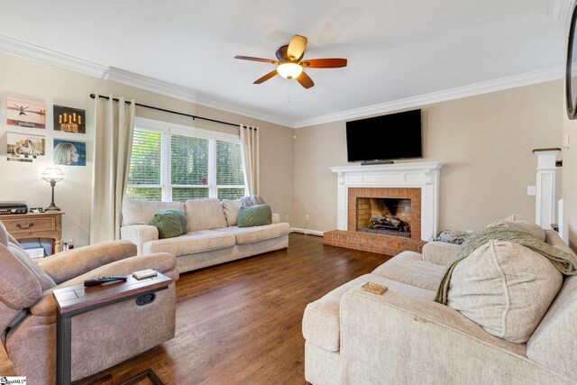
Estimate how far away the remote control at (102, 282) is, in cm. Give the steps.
Opposite edges: (83, 284), (127, 277)
Real span across the line of sight ≈ 23.1 cm
Span in the image = √((127 - 83)² + (284 - 277)²) = 45 px
Focal length ≈ 260 px
Distance = focal length × real span / span in the image = 260 × 23.1 / 45 = 133.5 cm
